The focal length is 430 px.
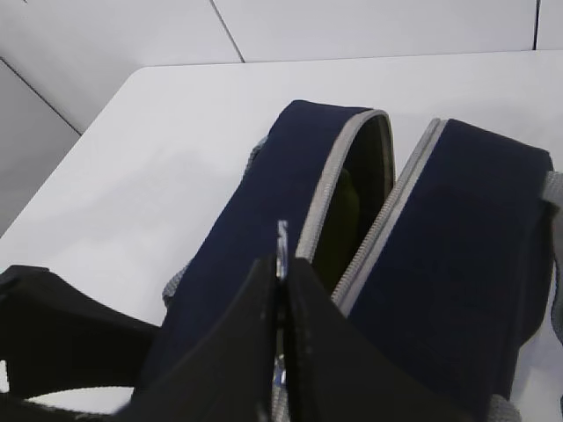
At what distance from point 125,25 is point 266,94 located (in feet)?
0.993

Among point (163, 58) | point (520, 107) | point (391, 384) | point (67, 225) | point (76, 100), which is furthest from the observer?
point (76, 100)

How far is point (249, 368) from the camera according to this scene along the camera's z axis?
0.069 m

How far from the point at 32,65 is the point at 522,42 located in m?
0.983

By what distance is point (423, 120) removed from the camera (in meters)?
0.489

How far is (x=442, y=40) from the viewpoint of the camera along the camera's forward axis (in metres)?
0.527

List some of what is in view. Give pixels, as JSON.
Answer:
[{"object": "bag", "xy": [465, 229]}]

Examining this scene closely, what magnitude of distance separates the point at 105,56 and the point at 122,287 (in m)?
0.538

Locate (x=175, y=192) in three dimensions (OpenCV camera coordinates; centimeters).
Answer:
(-14.0, -0.3, 56.1)

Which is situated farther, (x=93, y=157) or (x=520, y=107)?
(x=93, y=157)

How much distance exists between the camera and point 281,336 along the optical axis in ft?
0.368

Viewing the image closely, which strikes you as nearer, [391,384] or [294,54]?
[391,384]

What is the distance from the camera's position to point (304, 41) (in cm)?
61.2

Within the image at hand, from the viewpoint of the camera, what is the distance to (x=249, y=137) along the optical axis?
0.579 metres

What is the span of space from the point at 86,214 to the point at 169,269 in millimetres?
191

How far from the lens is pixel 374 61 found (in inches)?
22.85

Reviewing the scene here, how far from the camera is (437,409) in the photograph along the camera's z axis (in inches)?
2.25

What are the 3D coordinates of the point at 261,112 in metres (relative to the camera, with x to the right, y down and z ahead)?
(-0.030, -0.114, 0.601)
